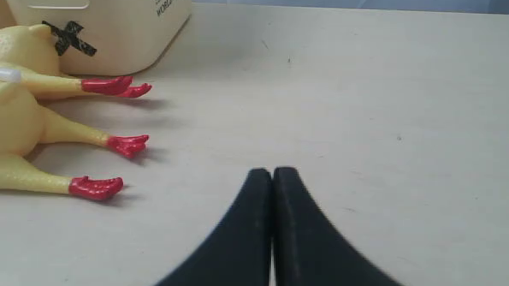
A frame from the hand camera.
Going from the top of the image toward the bottom, which do you get to later: the chicken near x=31, y=77 or the red feet near x=101, y=189?
the red feet
Would a leftward sideways sweep of the gripper, in the camera's view, be the direction that could clip the red feet near x=101, y=189?
yes
